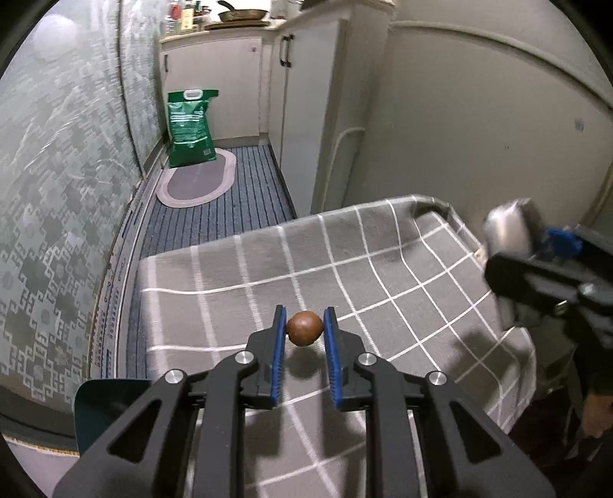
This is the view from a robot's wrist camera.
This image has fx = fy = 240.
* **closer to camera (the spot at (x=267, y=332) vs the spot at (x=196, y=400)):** The spot at (x=196, y=400).
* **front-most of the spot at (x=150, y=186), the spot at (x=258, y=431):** The spot at (x=258, y=431).
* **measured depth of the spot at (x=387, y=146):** 35.8 centimetres.
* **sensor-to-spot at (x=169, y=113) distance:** 89.8 centimetres.
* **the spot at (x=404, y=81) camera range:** 26.7 centimetres.
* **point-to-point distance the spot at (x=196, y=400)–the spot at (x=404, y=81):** 42.4 centimetres.
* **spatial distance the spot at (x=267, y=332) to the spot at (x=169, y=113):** 128.4 centimetres.
